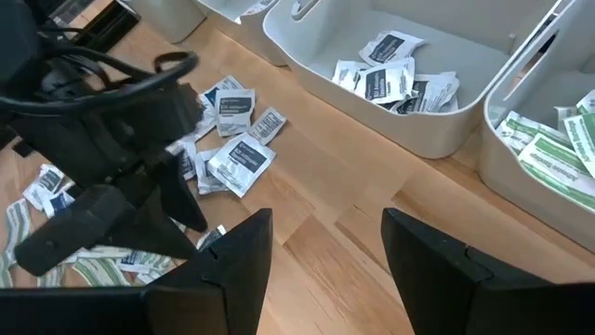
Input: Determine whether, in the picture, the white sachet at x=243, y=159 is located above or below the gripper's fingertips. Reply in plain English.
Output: The white sachet at x=243, y=159 appears above the gripper's fingertips in the picture.
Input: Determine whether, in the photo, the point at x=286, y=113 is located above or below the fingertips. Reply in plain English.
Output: In the photo, the point at x=286, y=113 is above the fingertips.
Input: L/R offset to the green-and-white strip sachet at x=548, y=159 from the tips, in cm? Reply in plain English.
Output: Roughly 15.0 cm to the right.
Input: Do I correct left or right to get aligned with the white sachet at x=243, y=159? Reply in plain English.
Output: left
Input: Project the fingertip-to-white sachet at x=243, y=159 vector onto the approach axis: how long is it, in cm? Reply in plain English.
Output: 19.4 cm from the fingertips.
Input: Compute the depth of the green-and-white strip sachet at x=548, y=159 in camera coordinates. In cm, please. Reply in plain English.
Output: Roughly 19.4 cm from the viewpoint.
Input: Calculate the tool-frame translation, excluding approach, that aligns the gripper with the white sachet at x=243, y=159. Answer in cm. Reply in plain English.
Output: It's 7.1 cm to the left and 4.4 cm down in the gripper's frame.
